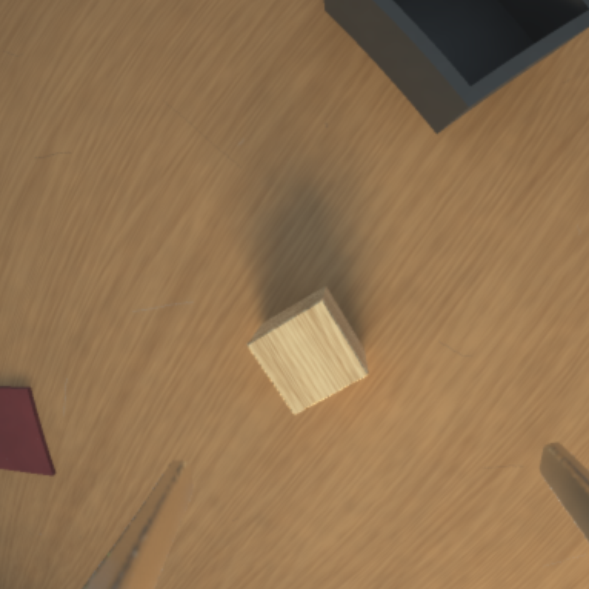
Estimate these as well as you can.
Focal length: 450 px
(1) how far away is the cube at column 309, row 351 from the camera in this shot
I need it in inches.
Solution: 9.1 inches
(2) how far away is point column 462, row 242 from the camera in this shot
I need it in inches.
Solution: 10.2 inches
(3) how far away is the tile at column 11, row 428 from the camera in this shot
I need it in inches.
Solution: 12.4 inches
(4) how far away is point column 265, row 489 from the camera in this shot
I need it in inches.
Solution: 11.9 inches
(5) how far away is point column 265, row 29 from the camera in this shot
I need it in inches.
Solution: 9.8 inches
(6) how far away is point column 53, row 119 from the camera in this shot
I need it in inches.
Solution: 10.7 inches
